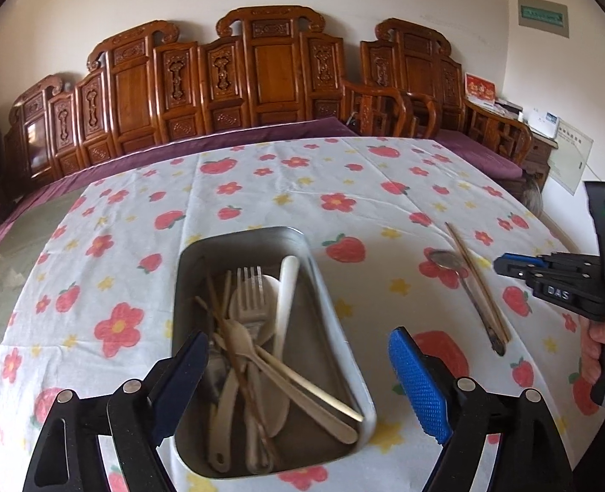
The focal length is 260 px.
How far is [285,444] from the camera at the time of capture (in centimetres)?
15.3

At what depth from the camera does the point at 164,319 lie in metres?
0.23

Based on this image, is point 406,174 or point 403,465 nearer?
point 403,465

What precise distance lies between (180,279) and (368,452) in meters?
0.21

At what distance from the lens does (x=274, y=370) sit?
0.18 meters

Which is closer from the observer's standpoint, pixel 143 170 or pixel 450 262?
pixel 450 262

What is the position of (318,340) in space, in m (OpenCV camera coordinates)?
(0.014, 0.083, 0.222)

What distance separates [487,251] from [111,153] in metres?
1.50

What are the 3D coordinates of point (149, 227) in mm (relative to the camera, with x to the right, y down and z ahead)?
(-234, -31, 356)

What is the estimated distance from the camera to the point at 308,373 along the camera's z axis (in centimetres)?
19.8

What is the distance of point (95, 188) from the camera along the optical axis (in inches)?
19.56

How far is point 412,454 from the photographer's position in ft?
0.46

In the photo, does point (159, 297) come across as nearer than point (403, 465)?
No

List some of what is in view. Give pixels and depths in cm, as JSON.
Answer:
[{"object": "white spoon", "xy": [285, 296], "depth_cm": 21.7}, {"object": "beige fork", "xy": [251, 296], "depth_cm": 23.1}, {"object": "metal tray", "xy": [326, 296], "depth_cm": 19.4}]

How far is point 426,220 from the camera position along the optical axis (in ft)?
1.20

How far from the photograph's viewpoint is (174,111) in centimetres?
101.9

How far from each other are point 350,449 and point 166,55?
1459 millimetres

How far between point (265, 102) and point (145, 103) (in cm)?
58.8
